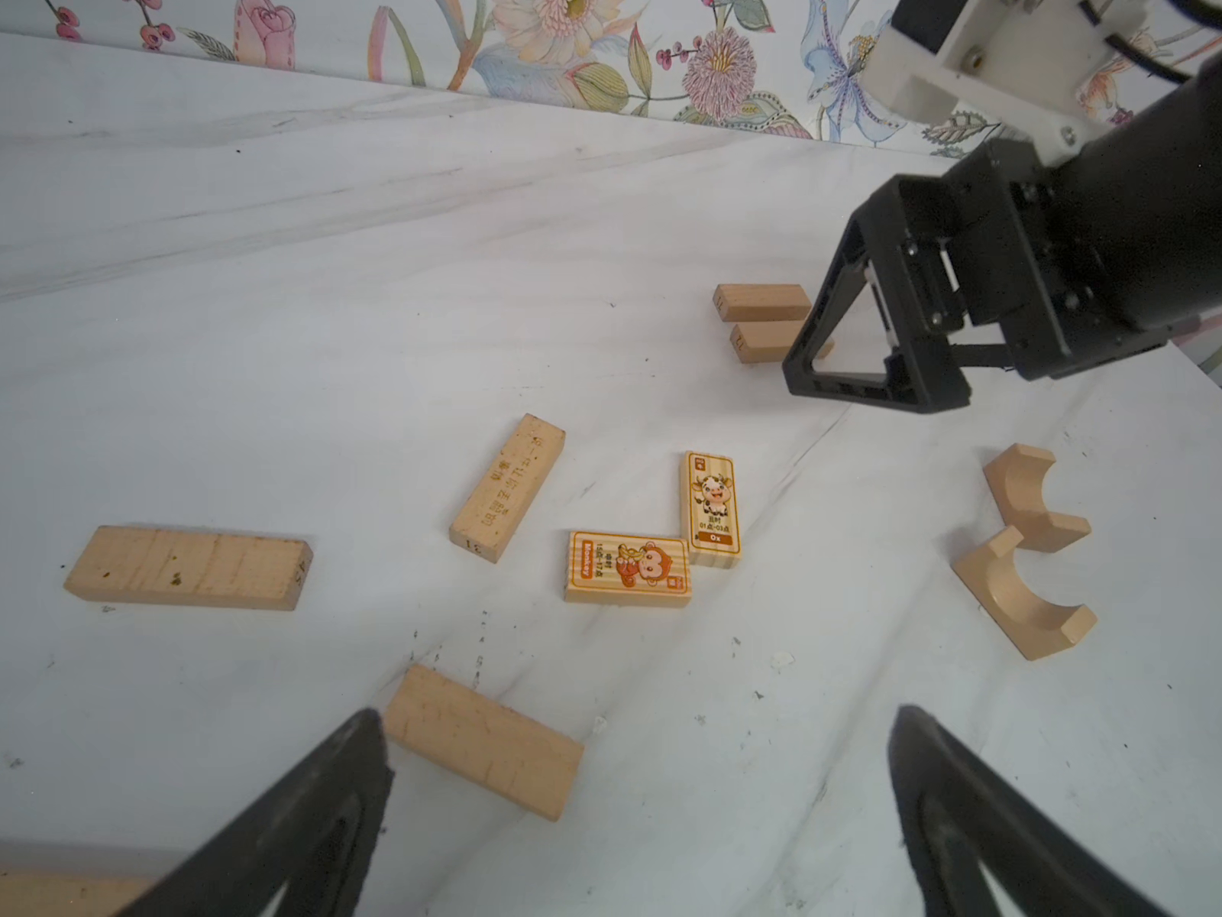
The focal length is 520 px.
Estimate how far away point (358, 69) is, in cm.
50.0
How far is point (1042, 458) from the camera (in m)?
0.342
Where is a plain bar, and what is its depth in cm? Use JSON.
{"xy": [486, 742], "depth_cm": 19.6}
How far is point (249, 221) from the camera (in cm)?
33.7
